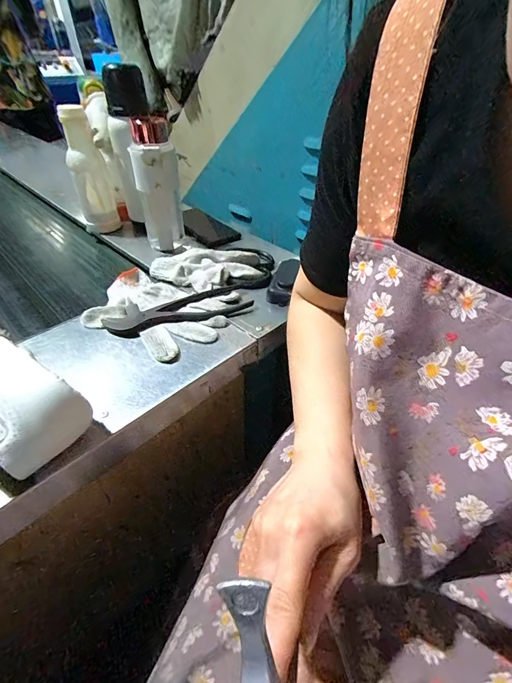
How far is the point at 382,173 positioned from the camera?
7.77 inches

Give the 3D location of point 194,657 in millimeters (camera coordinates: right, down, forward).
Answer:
(-47, 241, 249)

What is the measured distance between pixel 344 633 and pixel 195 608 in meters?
0.124

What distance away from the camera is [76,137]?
0.546m

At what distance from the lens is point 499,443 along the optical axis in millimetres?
175

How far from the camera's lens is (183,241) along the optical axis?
0.614 meters

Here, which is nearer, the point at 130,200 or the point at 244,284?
the point at 244,284

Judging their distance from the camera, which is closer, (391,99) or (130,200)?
(391,99)

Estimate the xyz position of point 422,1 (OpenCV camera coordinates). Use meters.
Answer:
(0.086, -0.176, 0.169)

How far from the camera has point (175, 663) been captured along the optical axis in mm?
249

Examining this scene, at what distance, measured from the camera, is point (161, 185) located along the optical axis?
1.730ft

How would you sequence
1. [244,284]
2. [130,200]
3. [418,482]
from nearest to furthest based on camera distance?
[418,482] → [244,284] → [130,200]

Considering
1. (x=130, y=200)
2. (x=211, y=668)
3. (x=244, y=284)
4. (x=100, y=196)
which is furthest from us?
(x=130, y=200)

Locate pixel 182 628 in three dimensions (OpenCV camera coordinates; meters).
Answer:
(-0.063, 0.244, 0.278)

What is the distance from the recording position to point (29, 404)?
25.7 centimetres

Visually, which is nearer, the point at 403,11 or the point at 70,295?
the point at 403,11

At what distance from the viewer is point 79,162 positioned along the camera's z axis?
1.853 ft

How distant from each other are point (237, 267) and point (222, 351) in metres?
0.174

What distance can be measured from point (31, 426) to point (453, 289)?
1.017 feet

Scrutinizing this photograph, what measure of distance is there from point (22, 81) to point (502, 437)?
2743mm

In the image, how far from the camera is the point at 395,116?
7.22 inches

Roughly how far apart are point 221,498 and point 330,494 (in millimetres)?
324

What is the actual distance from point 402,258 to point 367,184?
0.173ft
